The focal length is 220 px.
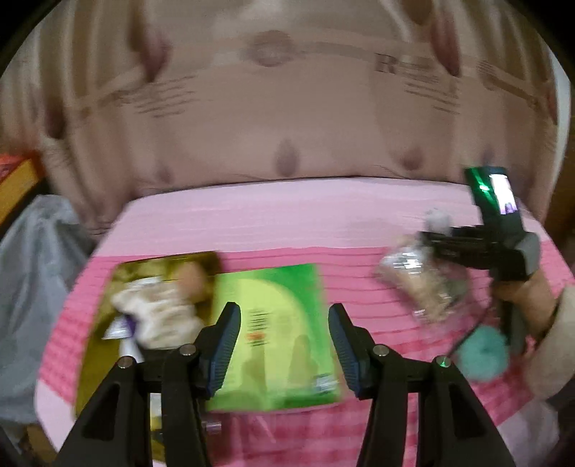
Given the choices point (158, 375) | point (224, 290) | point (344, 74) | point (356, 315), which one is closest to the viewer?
point (158, 375)

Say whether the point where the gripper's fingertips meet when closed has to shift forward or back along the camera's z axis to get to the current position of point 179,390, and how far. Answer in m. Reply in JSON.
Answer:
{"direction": "back", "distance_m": 0.079}

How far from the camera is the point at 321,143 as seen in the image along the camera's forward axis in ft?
1.284

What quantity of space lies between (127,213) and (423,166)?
0.711 metres

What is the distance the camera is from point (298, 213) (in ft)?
1.210

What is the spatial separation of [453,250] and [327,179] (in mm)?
309

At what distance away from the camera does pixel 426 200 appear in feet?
1.206

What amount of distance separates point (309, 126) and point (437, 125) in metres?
0.268

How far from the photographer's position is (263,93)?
13.01 inches

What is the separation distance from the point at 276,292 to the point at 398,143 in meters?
0.391

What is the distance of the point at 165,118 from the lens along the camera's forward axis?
1.140ft

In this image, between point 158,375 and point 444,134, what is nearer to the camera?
point 158,375

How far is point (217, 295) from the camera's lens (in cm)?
18.9

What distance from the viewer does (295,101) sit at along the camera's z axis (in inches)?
13.35

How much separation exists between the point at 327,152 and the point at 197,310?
36.3cm

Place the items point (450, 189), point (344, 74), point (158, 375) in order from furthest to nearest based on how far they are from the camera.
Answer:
point (450, 189) > point (344, 74) > point (158, 375)

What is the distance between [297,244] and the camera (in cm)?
31.6

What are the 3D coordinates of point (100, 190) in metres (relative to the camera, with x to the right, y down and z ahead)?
(-0.448, -0.138, 0.390)

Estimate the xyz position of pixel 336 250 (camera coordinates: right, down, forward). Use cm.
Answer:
(7.4, 0.5, 30.0)

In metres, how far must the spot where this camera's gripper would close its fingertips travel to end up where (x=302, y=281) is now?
0.061

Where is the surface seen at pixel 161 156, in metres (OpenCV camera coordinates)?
(-0.273, -0.204, 0.413)

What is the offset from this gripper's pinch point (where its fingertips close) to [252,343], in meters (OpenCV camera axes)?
(-0.022, 0.036, 0.019)

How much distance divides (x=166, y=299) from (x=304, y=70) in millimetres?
408

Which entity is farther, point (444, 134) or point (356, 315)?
point (444, 134)

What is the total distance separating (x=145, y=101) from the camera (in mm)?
316

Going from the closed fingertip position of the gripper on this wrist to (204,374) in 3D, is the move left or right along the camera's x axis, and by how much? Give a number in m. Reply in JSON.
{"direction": "left", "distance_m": 0.027}

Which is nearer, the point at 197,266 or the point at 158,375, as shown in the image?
the point at 158,375
